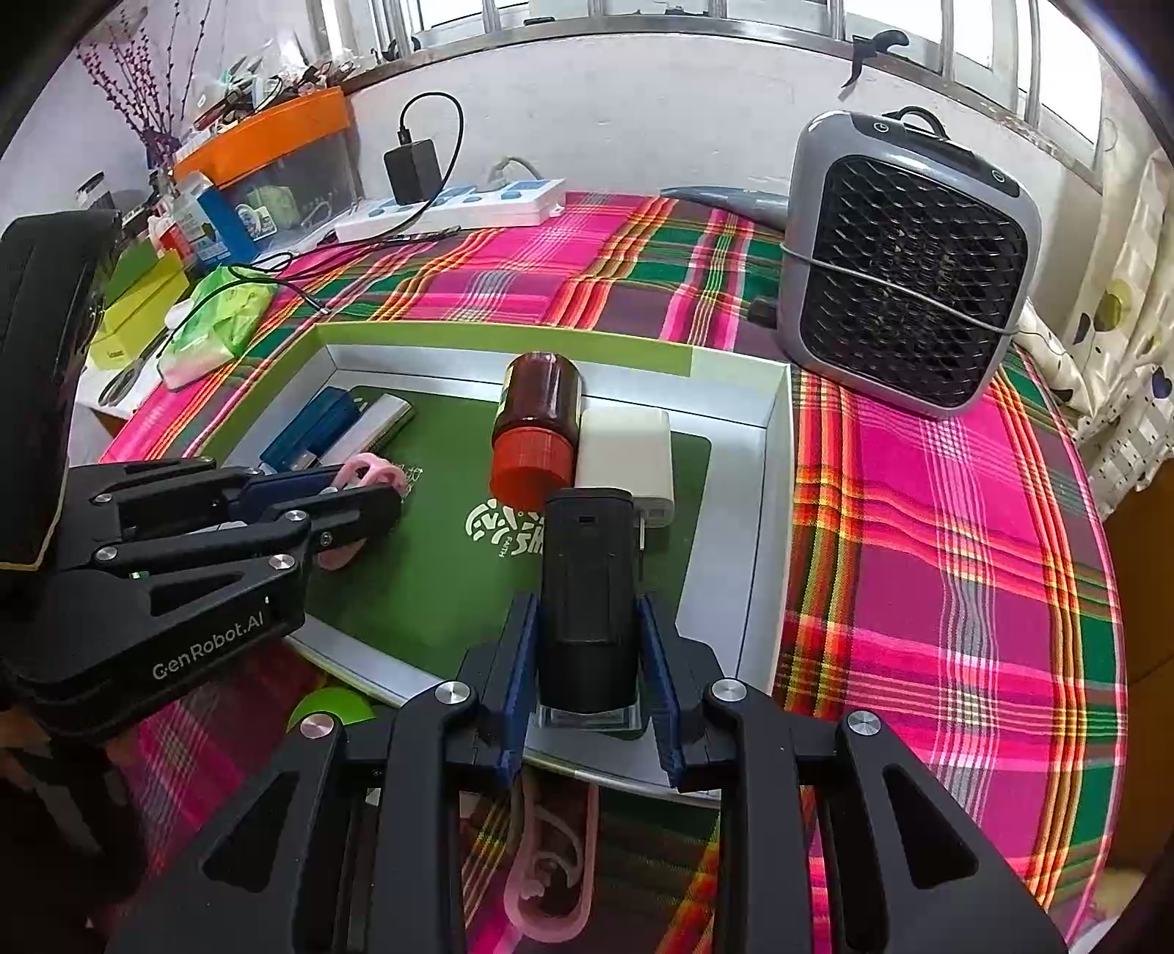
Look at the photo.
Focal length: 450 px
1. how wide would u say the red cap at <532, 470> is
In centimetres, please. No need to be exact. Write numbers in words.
Three centimetres
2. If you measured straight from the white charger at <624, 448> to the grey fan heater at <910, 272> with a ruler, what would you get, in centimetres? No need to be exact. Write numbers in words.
Fourteen centimetres
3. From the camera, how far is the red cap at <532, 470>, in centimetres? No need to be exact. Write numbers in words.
Fourteen centimetres
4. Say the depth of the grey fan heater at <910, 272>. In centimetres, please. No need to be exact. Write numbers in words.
Thirteen centimetres
